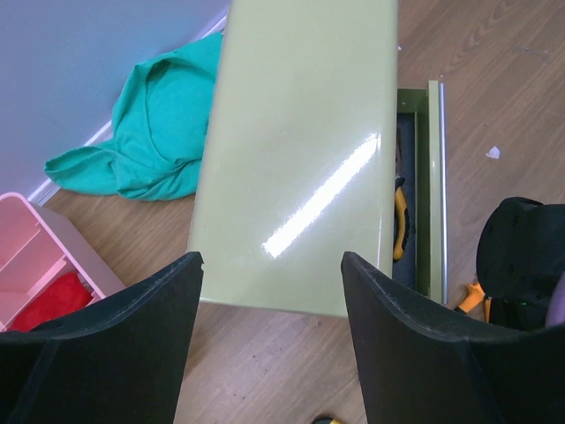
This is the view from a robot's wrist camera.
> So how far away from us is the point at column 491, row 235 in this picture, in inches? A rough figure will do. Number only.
8
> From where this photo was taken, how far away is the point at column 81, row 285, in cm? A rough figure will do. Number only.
40
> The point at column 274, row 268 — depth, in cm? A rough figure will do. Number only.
24
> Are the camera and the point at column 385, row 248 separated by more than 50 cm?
No.
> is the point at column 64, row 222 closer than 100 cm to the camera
Yes.
